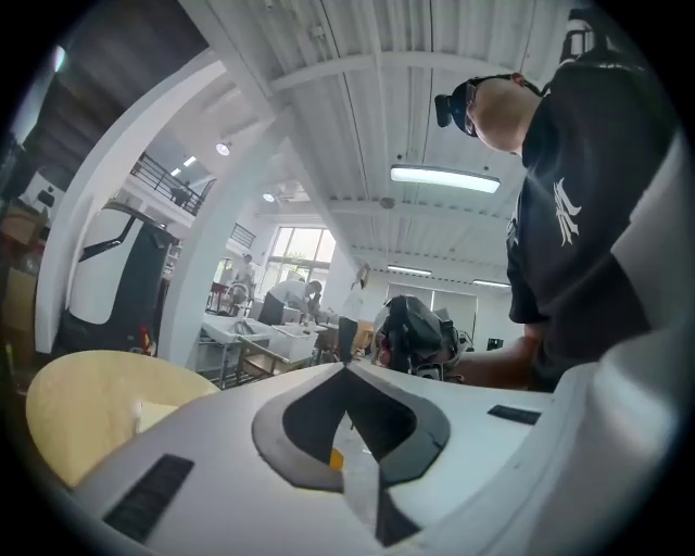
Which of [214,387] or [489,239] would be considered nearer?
[214,387]

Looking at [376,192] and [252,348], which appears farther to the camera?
[376,192]

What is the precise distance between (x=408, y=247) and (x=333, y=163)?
8.309 ft

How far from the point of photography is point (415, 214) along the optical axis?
223.2cm

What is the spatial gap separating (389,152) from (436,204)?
1.094 meters

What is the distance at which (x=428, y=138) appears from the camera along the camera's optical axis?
4.096 feet

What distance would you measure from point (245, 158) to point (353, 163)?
1.296m

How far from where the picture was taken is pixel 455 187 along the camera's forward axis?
1.736 meters

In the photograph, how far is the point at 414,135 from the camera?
4.131 ft

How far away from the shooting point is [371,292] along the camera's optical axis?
210.30 inches

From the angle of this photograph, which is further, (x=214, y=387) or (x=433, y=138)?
(x=433, y=138)

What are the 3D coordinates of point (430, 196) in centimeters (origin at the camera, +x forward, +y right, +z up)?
(202.5, 115.5, 116.0)

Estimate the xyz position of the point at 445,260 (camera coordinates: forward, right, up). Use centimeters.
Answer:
(384.5, 250.2, 47.2)

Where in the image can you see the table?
[87,407]

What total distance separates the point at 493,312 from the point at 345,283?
17.171 feet

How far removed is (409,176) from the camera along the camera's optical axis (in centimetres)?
144.7

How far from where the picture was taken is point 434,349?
6.37 inches

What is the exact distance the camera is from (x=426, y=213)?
2.199 metres
